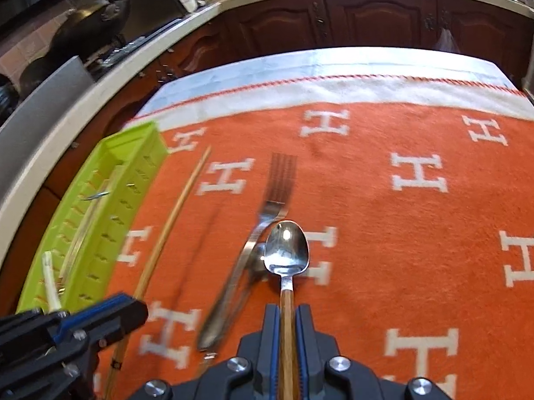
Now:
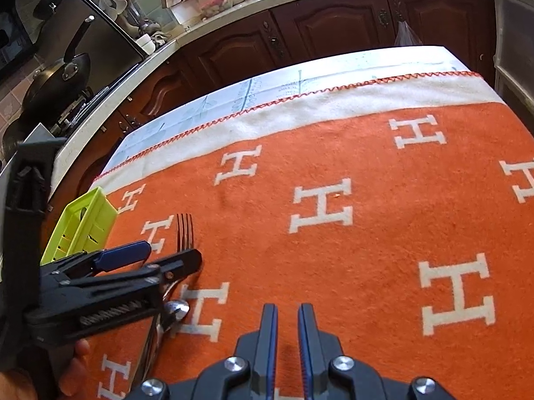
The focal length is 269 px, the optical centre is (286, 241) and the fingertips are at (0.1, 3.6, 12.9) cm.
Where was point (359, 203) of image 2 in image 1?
[449, 176]
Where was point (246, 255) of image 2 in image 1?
[351, 203]
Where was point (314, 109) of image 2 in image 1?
[393, 90]
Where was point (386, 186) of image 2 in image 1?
[467, 167]
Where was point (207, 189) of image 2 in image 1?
[292, 139]
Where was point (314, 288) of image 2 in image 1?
[422, 239]
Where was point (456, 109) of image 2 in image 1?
[512, 120]
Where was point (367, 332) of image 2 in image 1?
[468, 280]
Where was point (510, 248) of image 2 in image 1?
out of view
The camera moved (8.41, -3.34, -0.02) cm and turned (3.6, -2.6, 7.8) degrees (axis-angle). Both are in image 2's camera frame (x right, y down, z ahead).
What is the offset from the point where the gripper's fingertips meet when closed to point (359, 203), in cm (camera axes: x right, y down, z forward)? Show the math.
Match in image 1: (449, 176)
Lens distortion: too large to triangulate
Depth by eye ≈ 18.6 cm
Right of the camera ≈ 5.2 cm
Down from the camera ≈ -2.8 cm
From the fingertips = (right, down, depth) - fingertips = (5.2, -2.8, 18.6) - (0.1, 3.6, 12.9) = (5.1, -6.4, 5.7) cm
Between the fingers? no
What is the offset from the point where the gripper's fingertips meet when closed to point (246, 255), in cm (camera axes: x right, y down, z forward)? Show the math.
Match in image 1: (351, 203)
Lens distortion: small
With the camera's turn undone = (351, 203) rotated by (-3.6, 2.6, -7.8) degrees = (359, 210)
Parallax in x = 359 - 246 = 113 px
Pixels from centre = 359 - 286 = 73 px
Depth = (focal length · move right - pixels from centre · move ahead) / parallax = (269 · 8.41 - 73 · (-0.02)) / 113 = (2262.29 - (-1.46)) / 113 = 2263.75 / 113 = 20.0 cm
Right of the camera = (x - centre x) · depth / focal length = (246 - 286) · 20.0 / 269 = -3.0 cm
Down from the camera = (y - centre y) · depth / focal length = (255 - 241) · 20.0 / 269 = 1.0 cm
From the fingertips = (right, down, depth) - fingertips = (-3.0, 1.0, 20.0) - (0.1, 3.6, 12.9) = (-3.1, -2.6, 7.1) cm
Between the fingers? no
